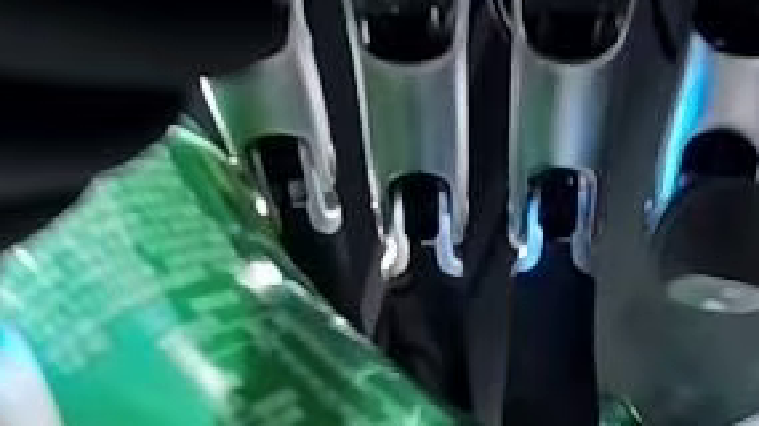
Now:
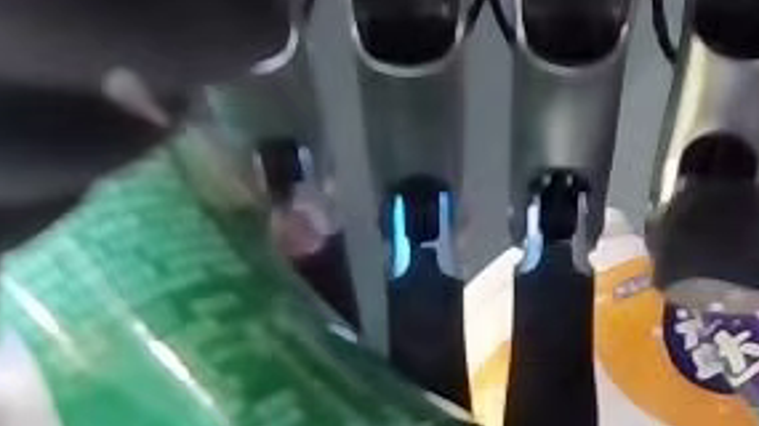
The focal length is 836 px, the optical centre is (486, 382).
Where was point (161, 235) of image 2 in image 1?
moved
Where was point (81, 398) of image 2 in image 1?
moved
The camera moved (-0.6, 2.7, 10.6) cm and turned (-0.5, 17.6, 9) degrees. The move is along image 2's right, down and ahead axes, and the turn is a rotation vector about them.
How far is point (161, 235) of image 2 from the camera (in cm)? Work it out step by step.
Match in image 1: it moved, so can't triangulate
Depth ~ 8.6 cm
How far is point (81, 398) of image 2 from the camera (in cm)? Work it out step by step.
Match in image 1: it moved, so can't triangulate
Depth ~ 8.0 cm
